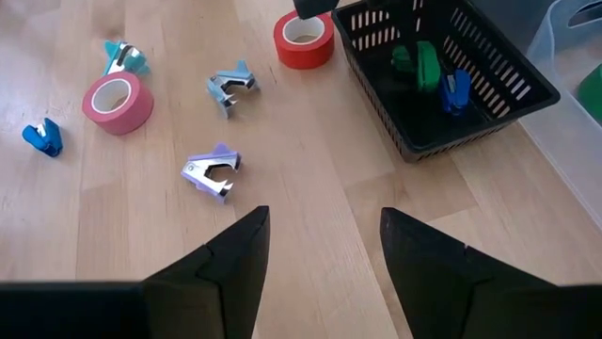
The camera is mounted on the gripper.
Switching this landscape shot to portrait by rotating it 90 degrees to the right, is the red tape roll at column 305, row 40 above or below the pink-red tape roll at column 118, row 102? Answer: below
If a banner gradually covered the image from the bottom up, which of the red tape roll at column 305, row 40 or the pink-red tape roll at column 118, row 102 would be hidden first? Answer: the pink-red tape roll
Suppose the camera faces due south. Is the red tape roll at column 305, row 40 on the west or east side of the pink-red tape roll at column 118, row 102? Answer: west
Treated as a south-up map, would the pink-red tape roll at column 118, row 102 lie to the south of the red tape roll at column 305, row 40? Answer: no
